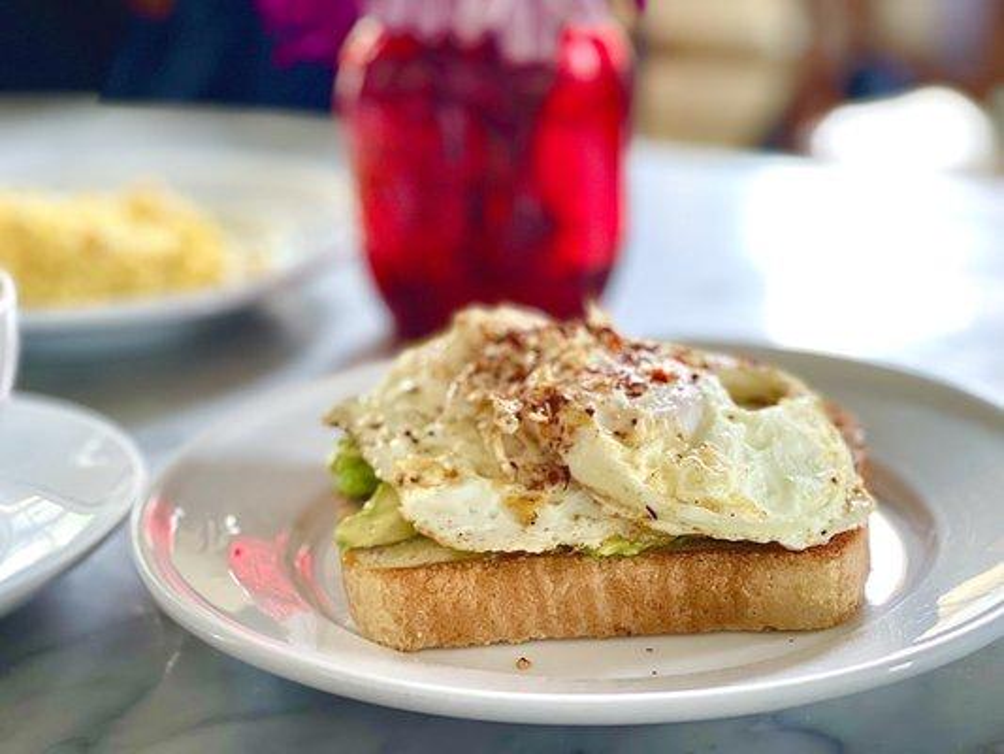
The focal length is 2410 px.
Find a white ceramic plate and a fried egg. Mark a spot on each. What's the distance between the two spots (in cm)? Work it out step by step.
White ceramic plate: pixel (306, 628), depth: about 54.7 cm
Fried egg: pixel (598, 440), depth: about 54.5 cm
Gap in the image plane: about 7.9 cm
Depth gap = 54.7 - 54.5 = 0.2 cm
Straight-line distance = sqrt(gap in the image plane^2 + depth gap^2) = sqrt(7.9^2 + 0.2^2) = 7.9 cm
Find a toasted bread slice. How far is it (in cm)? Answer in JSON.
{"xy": [599, 592], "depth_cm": 55.2}
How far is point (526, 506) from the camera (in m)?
0.546
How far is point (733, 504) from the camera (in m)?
0.539
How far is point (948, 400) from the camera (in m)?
0.643
